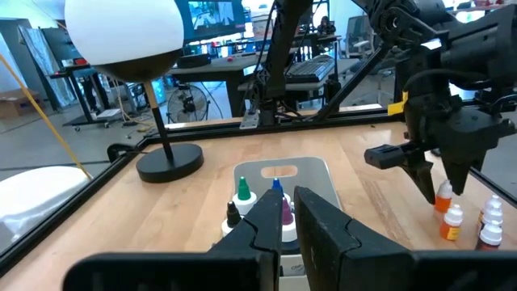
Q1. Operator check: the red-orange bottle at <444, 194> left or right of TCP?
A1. right

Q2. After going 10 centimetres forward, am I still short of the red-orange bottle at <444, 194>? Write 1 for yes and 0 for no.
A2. 1

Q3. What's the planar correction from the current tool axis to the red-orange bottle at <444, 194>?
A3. 25.3 centimetres to the right, 13.3 centimetres down

